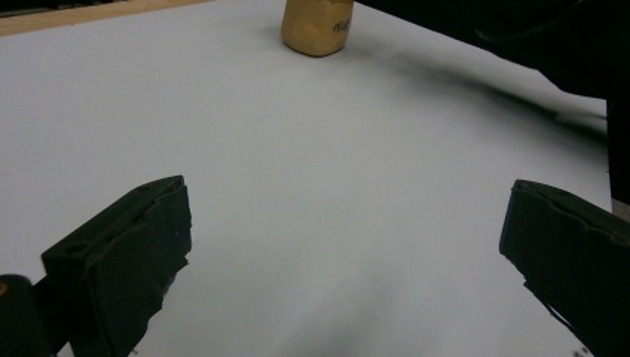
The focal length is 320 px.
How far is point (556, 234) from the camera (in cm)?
7.2
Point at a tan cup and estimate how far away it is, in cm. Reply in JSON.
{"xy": [317, 27], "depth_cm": 34.3}
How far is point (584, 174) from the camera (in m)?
0.288
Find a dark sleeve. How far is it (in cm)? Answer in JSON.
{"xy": [520, 40], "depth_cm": 32.7}
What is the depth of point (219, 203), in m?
0.193
